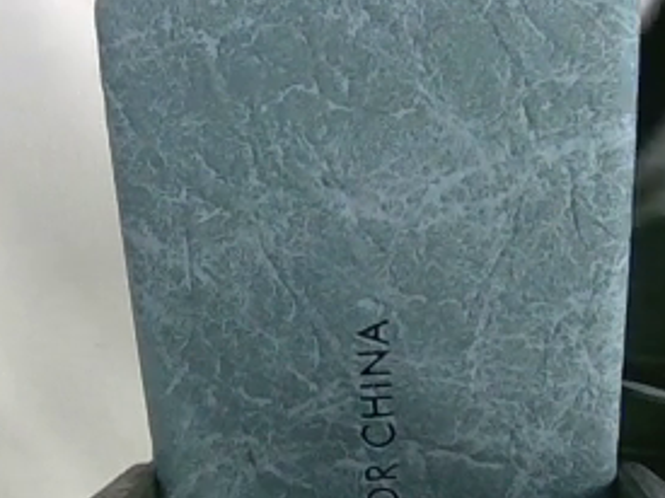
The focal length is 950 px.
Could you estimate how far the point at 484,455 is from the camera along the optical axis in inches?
4.93

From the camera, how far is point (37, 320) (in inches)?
13.21

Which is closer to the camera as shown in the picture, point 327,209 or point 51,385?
point 327,209

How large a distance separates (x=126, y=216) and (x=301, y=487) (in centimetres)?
4.3

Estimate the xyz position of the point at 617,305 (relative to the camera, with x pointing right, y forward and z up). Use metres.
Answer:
(0.037, 0.121, -0.007)

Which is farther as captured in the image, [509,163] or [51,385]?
[51,385]

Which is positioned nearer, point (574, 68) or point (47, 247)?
point (574, 68)

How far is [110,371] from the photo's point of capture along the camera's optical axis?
1.123 ft

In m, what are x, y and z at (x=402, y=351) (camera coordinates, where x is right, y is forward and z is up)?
(0.009, 0.123, -0.013)

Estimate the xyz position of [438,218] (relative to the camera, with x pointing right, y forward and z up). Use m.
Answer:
(0.013, 0.119, 0.004)

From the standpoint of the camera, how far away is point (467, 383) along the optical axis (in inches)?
4.84

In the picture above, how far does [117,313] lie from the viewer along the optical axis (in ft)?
1.16

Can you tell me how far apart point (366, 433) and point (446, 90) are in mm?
46

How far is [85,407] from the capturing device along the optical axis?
333 mm

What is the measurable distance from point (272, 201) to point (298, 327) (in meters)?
0.02

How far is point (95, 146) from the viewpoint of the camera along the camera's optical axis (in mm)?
376

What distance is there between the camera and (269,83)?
0.12 meters

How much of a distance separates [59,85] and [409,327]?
28.9 centimetres

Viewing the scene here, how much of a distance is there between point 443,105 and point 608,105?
0.79 inches

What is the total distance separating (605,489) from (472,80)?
5.8 centimetres

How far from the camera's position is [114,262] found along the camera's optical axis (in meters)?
0.36
